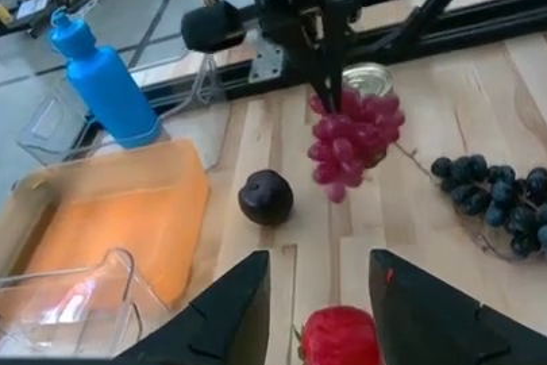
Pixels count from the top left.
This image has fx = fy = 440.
The span of the dark fruit seen at (x=265, y=196) from edge to edge is 57 mm.
The red fruit seen at (x=339, y=352) has a depth from the camera of 303 mm.
The depth at the bottle seen at (x=103, y=81) is 570 mm.
